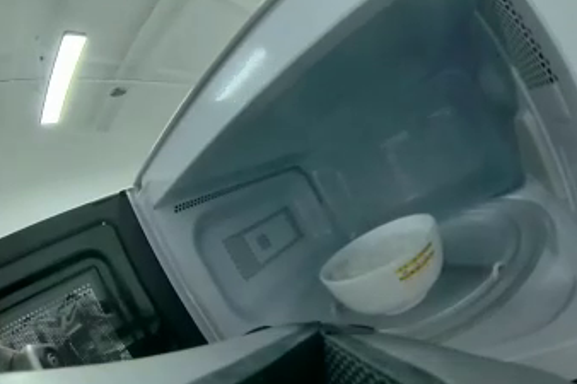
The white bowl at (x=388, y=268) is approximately 0.080 m in width.
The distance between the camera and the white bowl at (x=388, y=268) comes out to 0.148 m.
